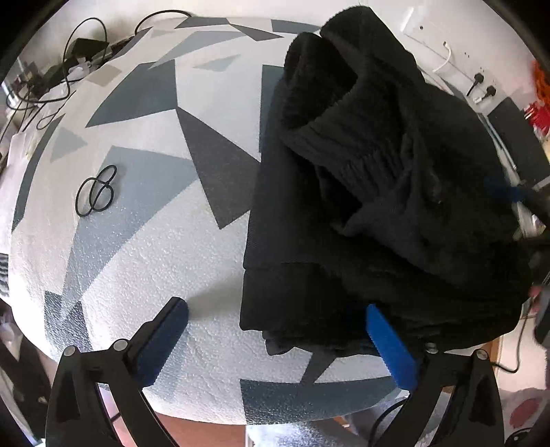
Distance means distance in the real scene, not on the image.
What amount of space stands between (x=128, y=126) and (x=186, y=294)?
0.177m

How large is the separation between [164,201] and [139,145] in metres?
0.070

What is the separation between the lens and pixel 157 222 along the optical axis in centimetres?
13.6

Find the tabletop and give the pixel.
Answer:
[144,240]

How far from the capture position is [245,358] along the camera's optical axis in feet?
0.393

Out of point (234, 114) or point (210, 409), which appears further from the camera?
point (234, 114)

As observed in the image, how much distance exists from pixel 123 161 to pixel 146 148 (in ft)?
0.082

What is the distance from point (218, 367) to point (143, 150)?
18.3 centimetres

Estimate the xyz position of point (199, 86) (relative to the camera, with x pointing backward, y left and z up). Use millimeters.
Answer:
(-178, 82, 158)

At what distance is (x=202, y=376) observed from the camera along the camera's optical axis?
11.3 centimetres

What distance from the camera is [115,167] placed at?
142 mm

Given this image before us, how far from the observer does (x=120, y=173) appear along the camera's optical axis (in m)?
0.142

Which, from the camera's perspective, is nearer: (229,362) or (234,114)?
(229,362)

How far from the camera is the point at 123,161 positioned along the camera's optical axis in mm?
145

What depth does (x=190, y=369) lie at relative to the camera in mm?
113

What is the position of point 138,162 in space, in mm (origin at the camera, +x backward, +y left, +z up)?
(-146, 117, 60)

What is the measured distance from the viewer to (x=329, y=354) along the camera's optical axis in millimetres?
125
